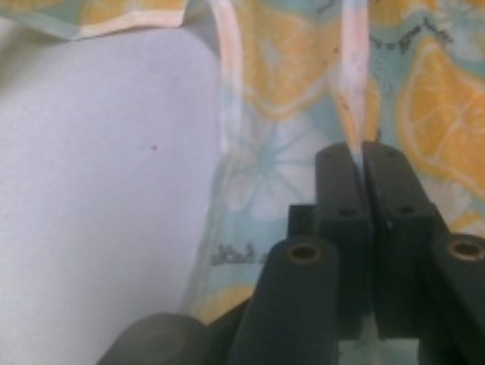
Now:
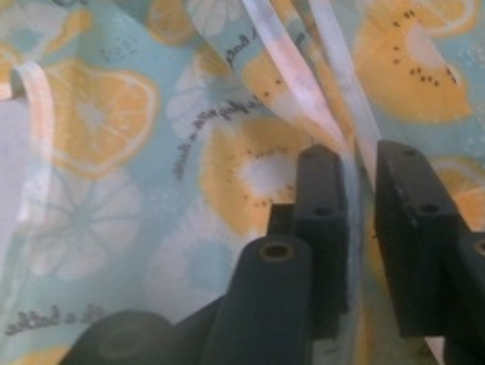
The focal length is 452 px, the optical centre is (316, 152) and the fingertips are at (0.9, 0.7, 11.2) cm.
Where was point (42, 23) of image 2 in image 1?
out of view
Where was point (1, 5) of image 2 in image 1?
out of view
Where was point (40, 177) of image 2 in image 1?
[233, 110]
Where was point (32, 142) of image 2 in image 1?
[223, 72]
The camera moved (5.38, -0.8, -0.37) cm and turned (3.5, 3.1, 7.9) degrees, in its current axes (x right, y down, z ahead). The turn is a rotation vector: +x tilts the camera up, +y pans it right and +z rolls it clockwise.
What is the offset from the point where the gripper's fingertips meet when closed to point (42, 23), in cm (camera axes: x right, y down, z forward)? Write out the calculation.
Match in image 1: out of view, so can't triangulate
Depth ≈ 19.4 cm
Right of the camera ≈ -11.9 cm
Down from the camera ≈ -5.6 cm
From the fingertips = (right, down, depth) - fingertips = (-11.9, -5.6, 19.4) - (0.9, 0.7, 11.2) = (-12.8, -6.3, 8.2) cm
Would the fingertips close on that exact spot? no
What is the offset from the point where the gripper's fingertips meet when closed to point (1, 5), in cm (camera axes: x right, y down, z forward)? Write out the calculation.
Match in image 1: out of view, so can't triangulate
Depth ≈ 19.6 cm
Right of the camera ≈ -13.8 cm
Down from the camera ≈ -6.5 cm
From the fingertips = (right, down, depth) - fingertips = (-13.8, -6.5, 19.6) - (0.9, 0.7, 11.2) = (-14.7, -7.2, 8.4) cm
Would the fingertips close on that exact spot? no
